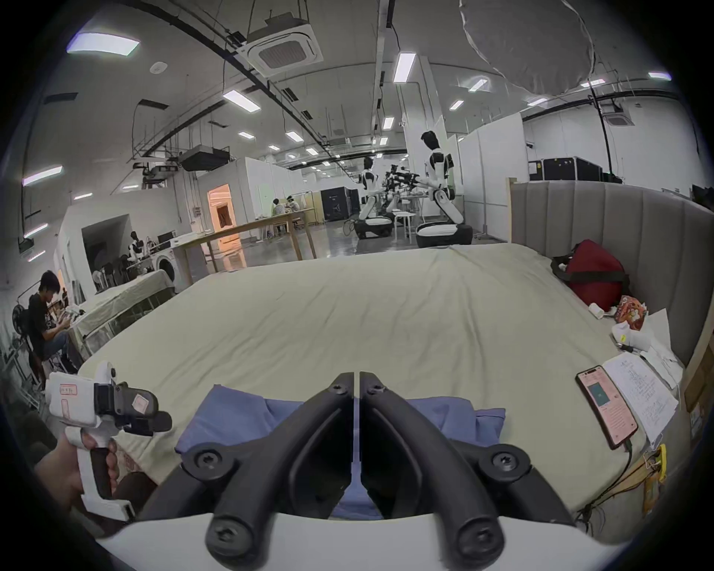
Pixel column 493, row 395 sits 247 millimeters from the camera.
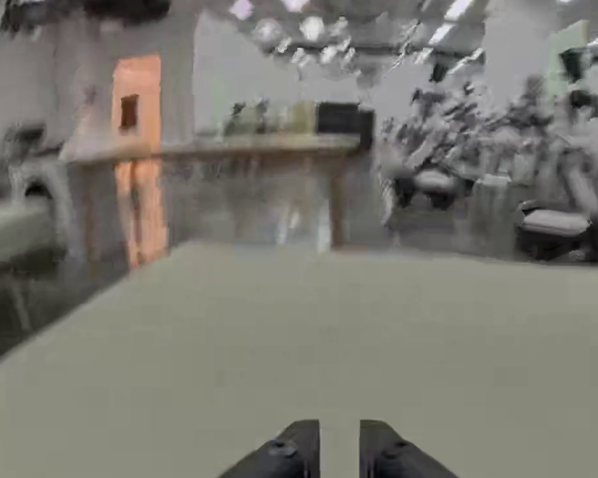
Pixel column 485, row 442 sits 371 millimeters from the camera.
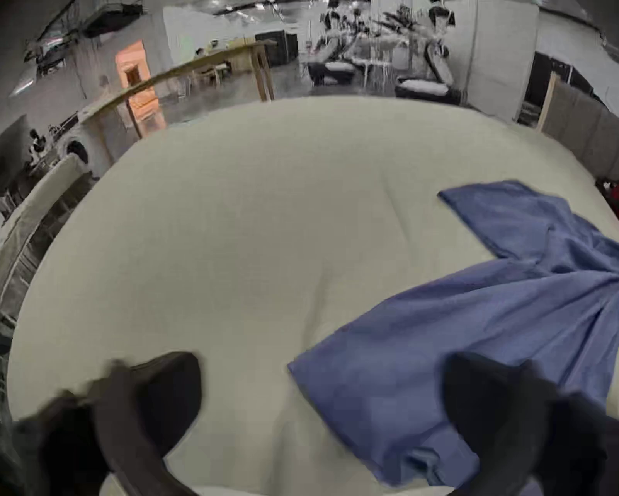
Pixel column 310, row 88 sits 2781 millimeters from the camera.
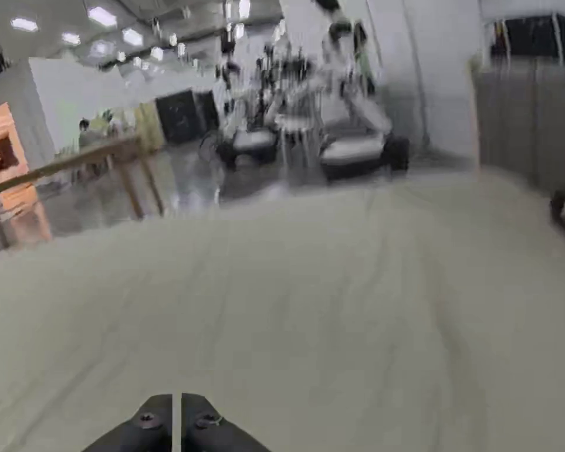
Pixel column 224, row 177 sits 3755 millimeters from the camera.
